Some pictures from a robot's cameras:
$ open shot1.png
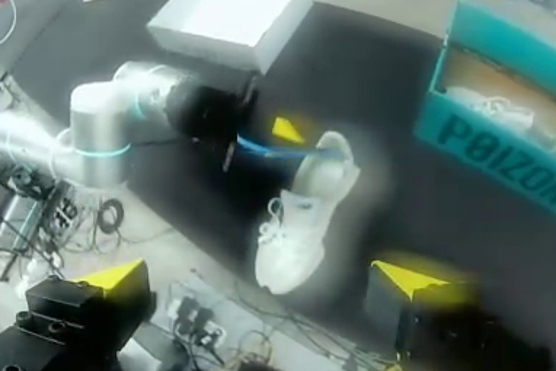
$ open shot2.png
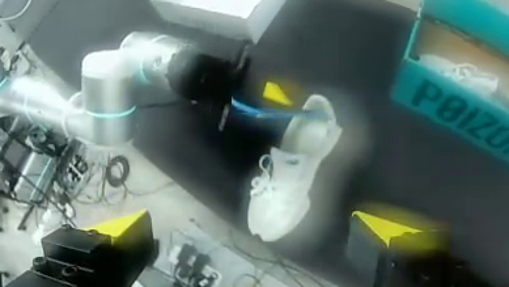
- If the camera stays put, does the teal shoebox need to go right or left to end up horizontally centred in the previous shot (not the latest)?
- left
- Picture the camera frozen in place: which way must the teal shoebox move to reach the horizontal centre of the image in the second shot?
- left
